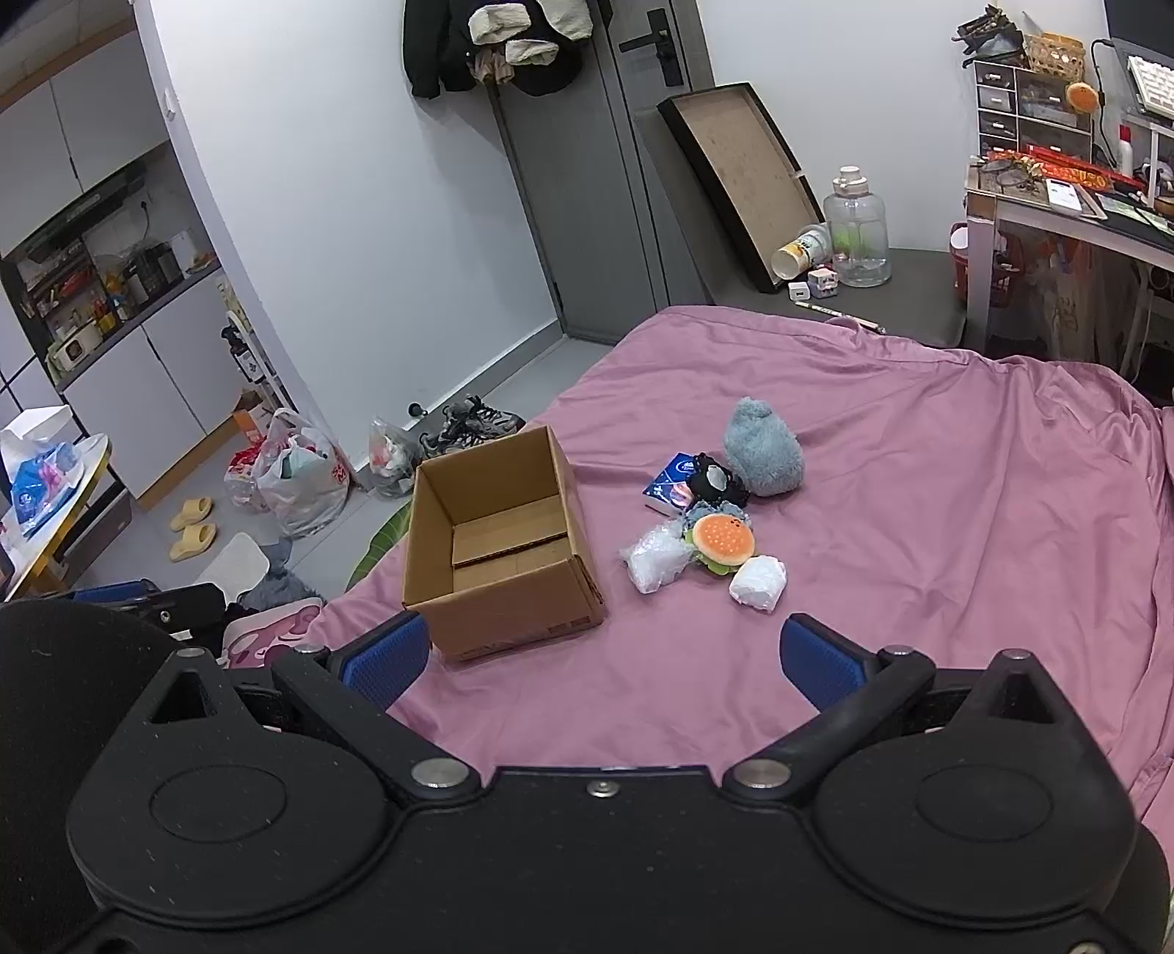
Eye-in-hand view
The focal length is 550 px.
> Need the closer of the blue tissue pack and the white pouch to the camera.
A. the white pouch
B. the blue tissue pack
A
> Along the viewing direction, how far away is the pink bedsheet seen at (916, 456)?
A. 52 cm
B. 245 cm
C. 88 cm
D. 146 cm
A
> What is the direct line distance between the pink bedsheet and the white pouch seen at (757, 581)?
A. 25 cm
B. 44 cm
A
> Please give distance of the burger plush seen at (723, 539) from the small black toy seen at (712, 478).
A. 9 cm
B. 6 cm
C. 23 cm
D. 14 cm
A
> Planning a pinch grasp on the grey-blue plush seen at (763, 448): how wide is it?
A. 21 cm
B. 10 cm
B
